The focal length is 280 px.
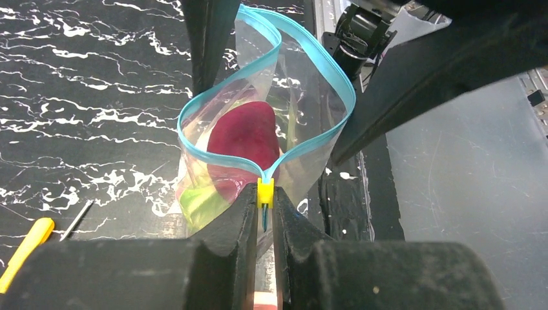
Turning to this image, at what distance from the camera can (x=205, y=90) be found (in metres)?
0.152

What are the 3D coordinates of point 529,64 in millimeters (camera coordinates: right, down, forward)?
(81, -29, 86)

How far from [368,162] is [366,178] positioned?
3.2 cm

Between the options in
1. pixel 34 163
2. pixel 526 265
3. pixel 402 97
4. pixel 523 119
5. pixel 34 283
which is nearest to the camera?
pixel 34 283

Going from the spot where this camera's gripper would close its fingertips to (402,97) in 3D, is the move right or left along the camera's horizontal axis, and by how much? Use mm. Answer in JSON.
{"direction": "right", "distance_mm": 60}

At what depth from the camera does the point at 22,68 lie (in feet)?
1.386

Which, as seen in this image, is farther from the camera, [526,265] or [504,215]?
[504,215]

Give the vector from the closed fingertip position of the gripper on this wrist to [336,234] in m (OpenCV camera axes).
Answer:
(0.100, 0.094, 0.255)

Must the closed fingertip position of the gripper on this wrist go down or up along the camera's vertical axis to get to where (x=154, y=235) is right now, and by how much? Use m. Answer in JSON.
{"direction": "down", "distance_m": 0.081}

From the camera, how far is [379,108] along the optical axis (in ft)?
0.441

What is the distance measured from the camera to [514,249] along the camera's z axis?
0.447 m

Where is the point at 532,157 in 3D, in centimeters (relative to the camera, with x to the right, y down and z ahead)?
(53.0, -0.1, 55.4)

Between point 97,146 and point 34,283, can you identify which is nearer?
point 34,283

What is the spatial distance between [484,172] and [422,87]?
1.723ft

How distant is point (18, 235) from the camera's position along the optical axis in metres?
0.324

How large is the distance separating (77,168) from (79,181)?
19 mm

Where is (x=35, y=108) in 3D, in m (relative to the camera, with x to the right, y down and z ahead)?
(-0.338, -0.071, 0.398)

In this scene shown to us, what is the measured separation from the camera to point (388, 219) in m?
0.427

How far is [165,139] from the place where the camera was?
1.364ft

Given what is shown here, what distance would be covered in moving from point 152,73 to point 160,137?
0.126 meters

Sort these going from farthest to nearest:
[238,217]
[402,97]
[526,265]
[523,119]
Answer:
[523,119], [526,265], [402,97], [238,217]

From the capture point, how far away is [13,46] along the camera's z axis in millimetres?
436

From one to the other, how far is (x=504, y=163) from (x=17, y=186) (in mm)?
791

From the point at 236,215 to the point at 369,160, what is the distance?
414mm

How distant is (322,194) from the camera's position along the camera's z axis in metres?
0.430

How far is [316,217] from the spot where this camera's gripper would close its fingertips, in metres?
0.281

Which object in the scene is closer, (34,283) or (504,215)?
(34,283)
